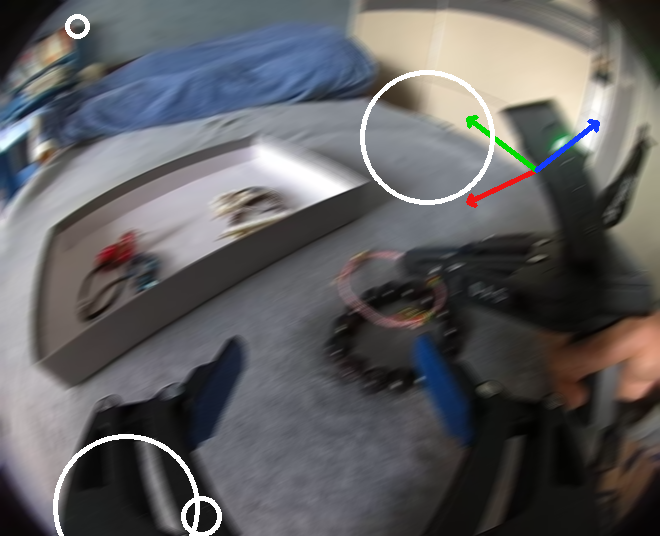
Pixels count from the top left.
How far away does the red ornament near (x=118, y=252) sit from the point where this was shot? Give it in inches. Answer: roughly 6.4 inches
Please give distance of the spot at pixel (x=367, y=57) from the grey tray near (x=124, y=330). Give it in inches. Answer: roughly 46.6 inches
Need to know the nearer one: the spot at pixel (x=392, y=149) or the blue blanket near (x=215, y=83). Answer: the spot at pixel (x=392, y=149)
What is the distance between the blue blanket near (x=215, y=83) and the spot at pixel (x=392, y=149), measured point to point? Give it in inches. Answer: roughly 27.3 inches
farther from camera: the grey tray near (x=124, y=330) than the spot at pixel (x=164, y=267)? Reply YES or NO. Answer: NO
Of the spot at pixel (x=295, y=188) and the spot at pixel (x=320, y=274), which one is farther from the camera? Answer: the spot at pixel (x=295, y=188)
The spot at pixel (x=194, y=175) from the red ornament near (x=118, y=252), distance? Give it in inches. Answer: roughly 5.7 inches
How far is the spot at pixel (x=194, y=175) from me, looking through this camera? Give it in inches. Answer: roughly 10.4 inches
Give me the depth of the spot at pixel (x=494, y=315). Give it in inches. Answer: roughly 6.5 inches
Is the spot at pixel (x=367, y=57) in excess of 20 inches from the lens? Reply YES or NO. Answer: YES
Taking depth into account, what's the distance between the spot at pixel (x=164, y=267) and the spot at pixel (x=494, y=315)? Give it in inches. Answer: roughly 10.3 inches
